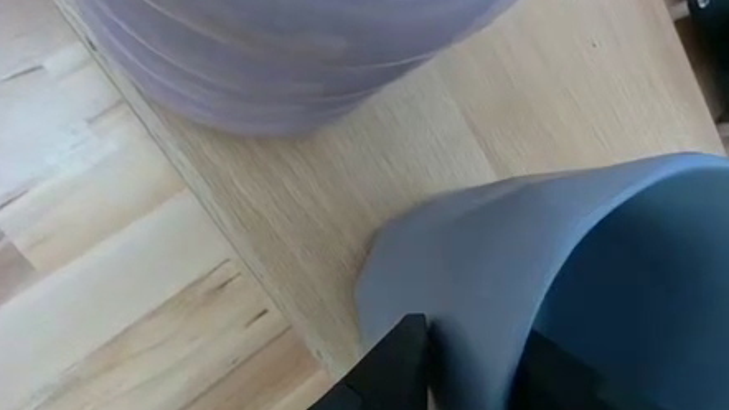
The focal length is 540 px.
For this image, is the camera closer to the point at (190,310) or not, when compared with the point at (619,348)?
no
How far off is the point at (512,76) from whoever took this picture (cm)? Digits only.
19.3
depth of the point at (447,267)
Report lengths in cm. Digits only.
10.7
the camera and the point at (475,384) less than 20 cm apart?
yes
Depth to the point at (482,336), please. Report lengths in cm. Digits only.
8.5
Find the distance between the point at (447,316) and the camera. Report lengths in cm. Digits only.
9.9
